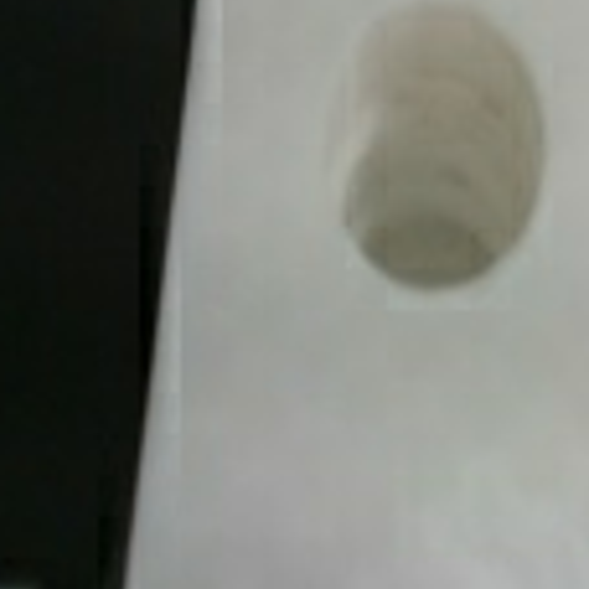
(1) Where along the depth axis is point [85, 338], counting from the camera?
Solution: 16.7 cm
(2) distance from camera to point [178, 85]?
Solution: 17.8 cm
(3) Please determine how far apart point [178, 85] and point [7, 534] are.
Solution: 6.0 cm
